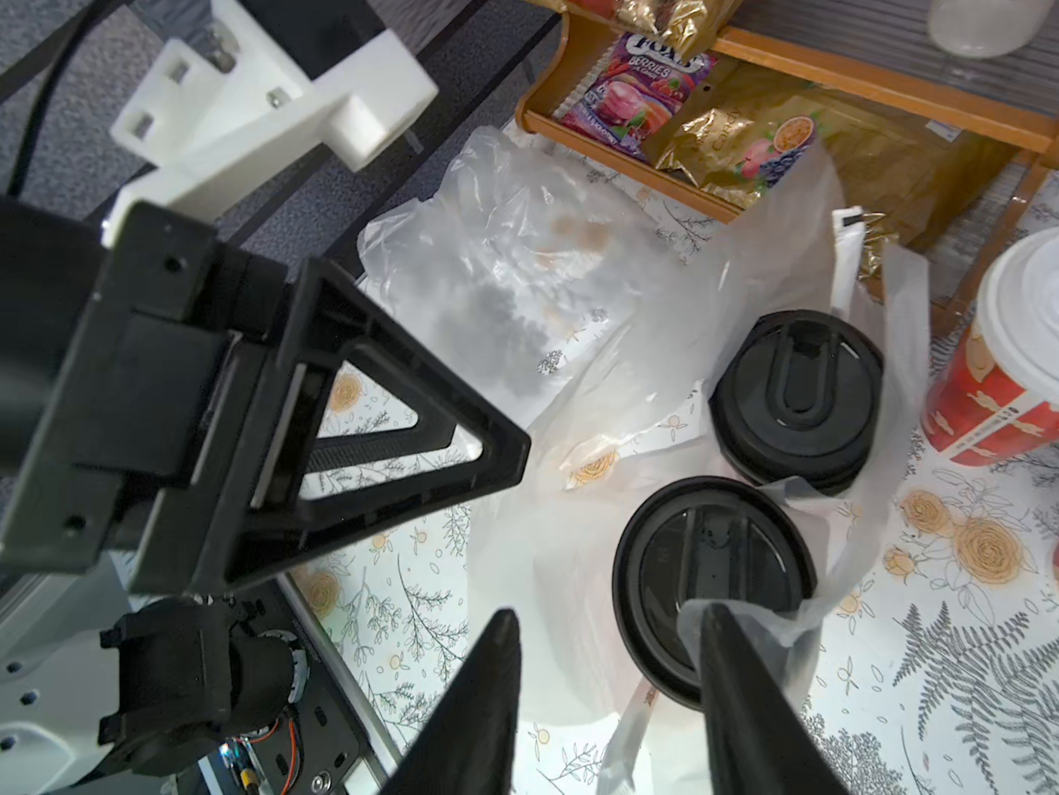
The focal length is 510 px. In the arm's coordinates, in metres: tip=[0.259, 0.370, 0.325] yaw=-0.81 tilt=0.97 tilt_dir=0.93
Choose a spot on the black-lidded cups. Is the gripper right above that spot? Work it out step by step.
Black-lidded cups: at (715, 580)
Spot straight below the gripper: (708, 635)
Error right in the picture ≈ 0.016 m
Error up in the picture ≈ 0.019 m
Picture right, in the arm's axes = (cos(yaw), sin(yaw)) = (cos(-0.81), sin(-0.81)) = (0.689, -0.724)
Picture up, in the arm's axes = (-sin(yaw), cos(yaw)) = (0.724, 0.689)
Move = error right * picture right + error up * picture up = 0.016 * (0.689, -0.724) + 0.019 * (0.724, 0.689) = (0.025, 0.002) m
Goal = tip + move = (0.259, 0.370) + (0.025, 0.002) = (0.284, 0.372) m
Length of the move = sqrt(0.025^2 + 0.002^2) = 0.025 m
Lined up (within 0.02 m)? 0.025 >= 0.02, so no
